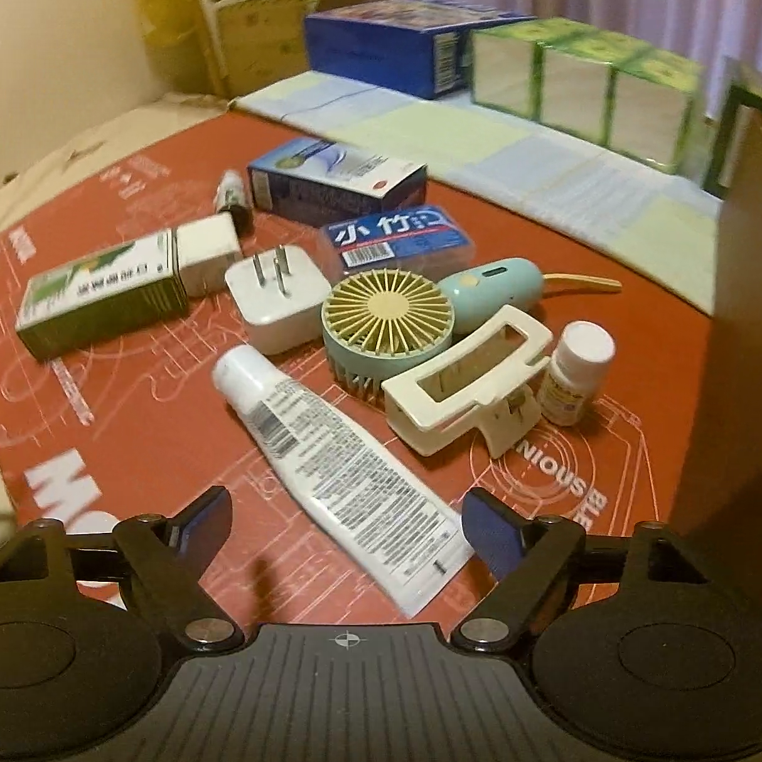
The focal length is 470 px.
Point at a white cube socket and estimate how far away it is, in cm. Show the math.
Pixel: (279, 289)
Edge pixels: (240, 315), (327, 280)
Size in the image = sqrt((327 - 240)^2 + (315 - 280)^2) = 94 px
Physical size: about 4.8 cm
Depth = focal length * physical size / size in the image = 470 * 4.8 / 94 = 24.0 cm
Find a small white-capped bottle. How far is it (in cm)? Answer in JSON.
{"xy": [586, 349], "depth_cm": 17.6}
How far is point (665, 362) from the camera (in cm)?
22.5
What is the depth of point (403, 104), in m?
0.46
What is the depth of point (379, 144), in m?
0.40
